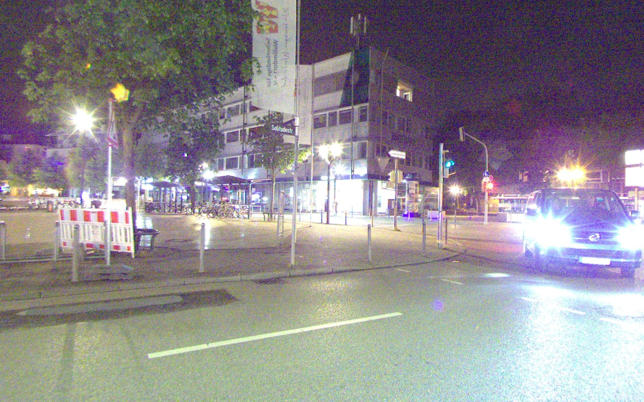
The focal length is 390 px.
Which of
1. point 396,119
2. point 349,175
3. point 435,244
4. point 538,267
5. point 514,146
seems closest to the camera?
point 538,267

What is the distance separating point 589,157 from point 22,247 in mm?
43738

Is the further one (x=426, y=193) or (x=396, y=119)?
(x=426, y=193)

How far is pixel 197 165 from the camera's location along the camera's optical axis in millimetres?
30416

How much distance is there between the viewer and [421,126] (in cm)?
4656

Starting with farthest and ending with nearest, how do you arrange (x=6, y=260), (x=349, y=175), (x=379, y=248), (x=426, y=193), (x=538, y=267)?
(x=426, y=193) → (x=349, y=175) → (x=379, y=248) → (x=538, y=267) → (x=6, y=260)

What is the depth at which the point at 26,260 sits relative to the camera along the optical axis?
7833mm

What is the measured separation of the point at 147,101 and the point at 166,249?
3.55 m

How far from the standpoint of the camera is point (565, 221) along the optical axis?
27.4ft

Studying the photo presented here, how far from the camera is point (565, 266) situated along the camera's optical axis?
28.9 feet

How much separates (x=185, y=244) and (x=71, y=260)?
3040mm

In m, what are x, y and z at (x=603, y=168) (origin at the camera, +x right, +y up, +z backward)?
(33.48, 3.69, -45.78)

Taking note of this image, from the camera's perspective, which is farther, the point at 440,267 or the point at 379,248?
the point at 379,248

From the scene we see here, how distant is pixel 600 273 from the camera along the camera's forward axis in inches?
317

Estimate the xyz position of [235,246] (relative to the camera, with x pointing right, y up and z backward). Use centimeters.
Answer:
(-246, -122, -1109)

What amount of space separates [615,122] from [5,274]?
50458mm

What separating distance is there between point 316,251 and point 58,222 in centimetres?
629

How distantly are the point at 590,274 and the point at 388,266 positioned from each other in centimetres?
419

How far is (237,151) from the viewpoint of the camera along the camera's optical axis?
52.3 metres

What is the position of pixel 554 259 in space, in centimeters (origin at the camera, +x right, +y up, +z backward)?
(518, -125, -861)

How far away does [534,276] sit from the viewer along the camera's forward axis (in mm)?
7778

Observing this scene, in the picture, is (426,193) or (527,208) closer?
(527,208)

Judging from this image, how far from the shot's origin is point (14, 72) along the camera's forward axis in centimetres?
814
